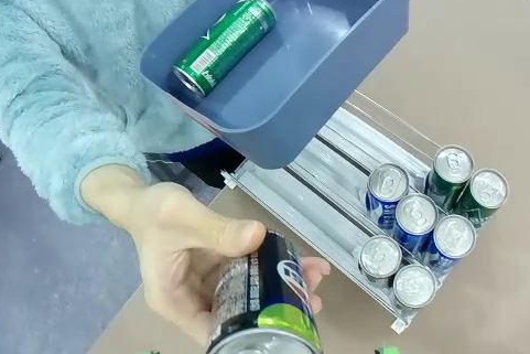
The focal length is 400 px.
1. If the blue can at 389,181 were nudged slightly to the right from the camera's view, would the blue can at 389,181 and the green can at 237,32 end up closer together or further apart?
further apart
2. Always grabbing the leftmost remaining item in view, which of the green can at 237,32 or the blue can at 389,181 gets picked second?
the blue can
